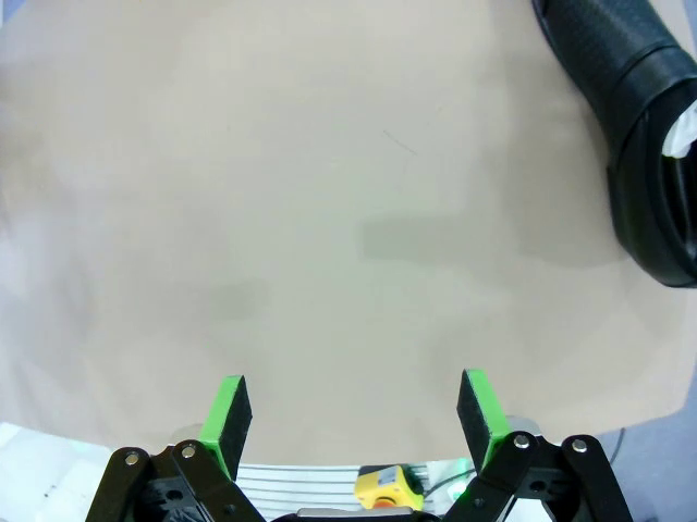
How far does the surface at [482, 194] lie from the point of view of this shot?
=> 26.1 cm
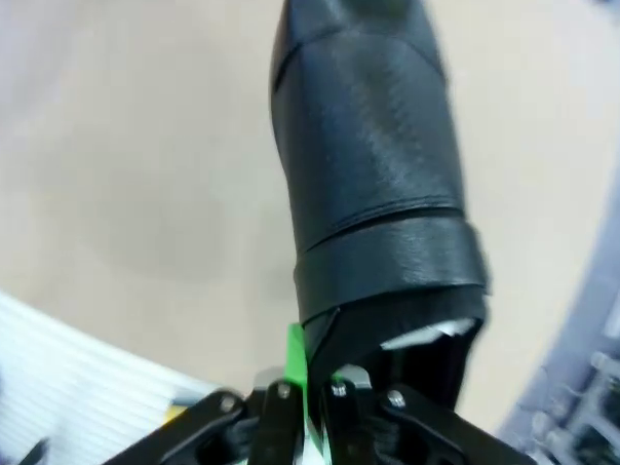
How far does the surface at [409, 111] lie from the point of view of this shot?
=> 11.7 cm
